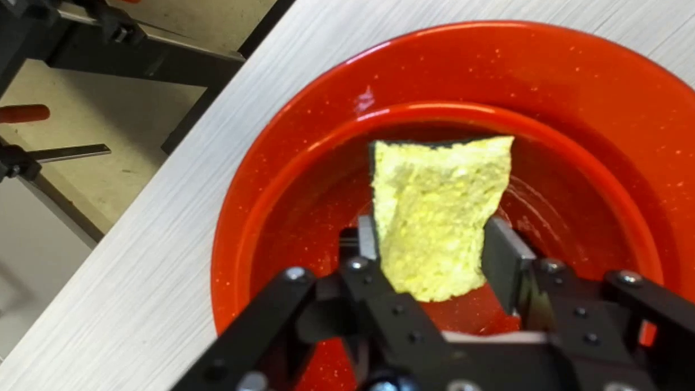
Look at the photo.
- What is the distance between the camera and the sponge at pixel (x=444, y=192)? In inches, please.
- Approximately 6.1 inches
- Quick sanity check: the surface at (x=473, y=117) more than 4 inches out from the camera? (yes/no)
- Yes
- What's the z-distance of the surface at (x=456, y=201) from the camera? In inches, please.
- Approximately 6.2 inches
- The surface at (x=65, y=93) is how far from the camera? In inches, please.
- Approximately 50.0 inches
- camera to the surface at (x=406, y=312) distance pls
In inches, please.
- Approximately 3.9 inches
- How far is the surface at (x=72, y=247) from me, looking through this camera? In inches, please.
- Approximately 46.5 inches
- Next: the surface at (x=515, y=236) or the surface at (x=413, y=350), which is closer to the camera?
- The surface at (x=413, y=350)
- What distance separates the surface at (x=473, y=117) from the surface at (x=72, y=247)? In inches, please.
- Approximately 52.3 inches
